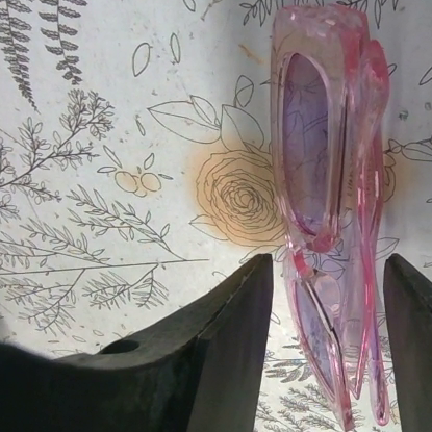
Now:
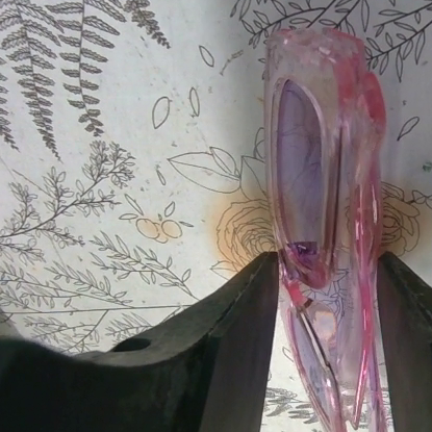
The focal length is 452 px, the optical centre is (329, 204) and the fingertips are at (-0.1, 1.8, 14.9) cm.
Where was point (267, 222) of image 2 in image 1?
[246, 173]
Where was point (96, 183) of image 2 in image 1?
[74, 135]
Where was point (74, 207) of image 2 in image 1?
[51, 160]
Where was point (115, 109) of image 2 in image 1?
[94, 56]
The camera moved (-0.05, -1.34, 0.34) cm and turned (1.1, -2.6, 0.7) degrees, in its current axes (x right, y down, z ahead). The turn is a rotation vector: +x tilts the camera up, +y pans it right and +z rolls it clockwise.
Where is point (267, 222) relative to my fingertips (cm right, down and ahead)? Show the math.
Match in image 1: (246, 173)
Lens distortion: small
Corrected for the turn = (246, 173) rotated by (-1.1, 2.6, -0.7) degrees = (267, 183)
Disparity in y = 183 - 222 = -39 px
Pixels from centre = 183 - 204 = -21 px
Depth = (focal length × move down - pixels from centre × move ahead) / disparity = (452 × (-1.34) - (-21) × 0.34) / (-39) = (-605.68 - (-7.14)) / (-39) = -598.54 / (-39) = 15.3 cm
Right of the camera = (x - centre x) × depth / focal length = (267 - 329) × 15.3 / 452 = -2.1 cm
Down from the camera = (y - centre y) × depth / focal length = (222 - 204) × 15.3 / 452 = 0.6 cm
Offset = (right, down, depth) - fingertips = (-2.1, 0.6, 15.3) - (-0.1, 1.8, 14.9) = (-2.0, -1.2, 0.4) cm
Between the fingers? maybe
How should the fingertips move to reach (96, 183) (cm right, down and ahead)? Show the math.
Match in image 1: (74, 135)
Lens distortion: small
Corrected for the turn = (74, 135) rotated by (-1.1, 2.6, -0.7) degrees = (100, 148)
Disparity in y = 148 - 183 = -35 px
Pixels from centre = 148 - 204 = -56 px
Depth = (focal length × move down - pixels from centre × move ahead) / disparity = (452 × (-1.34) - (-56) × 0.34) / (-35) = (-605.68 - (-19.04)) / (-35) = -586.64 / (-35) = 16.8 cm
Right of the camera = (x - centre x) × depth / focal length = (96 - 329) × 16.8 / 452 = -8.7 cm
Down from the camera = (y - centre y) × depth / focal length = (183 - 204) × 16.8 / 452 = -0.8 cm
Offset = (right, down, depth) - fingertips = (-8.7, -0.8, 16.8) - (-0.1, 1.8, 14.9) = (-8.6, -2.6, 1.9) cm
Between the fingers? no
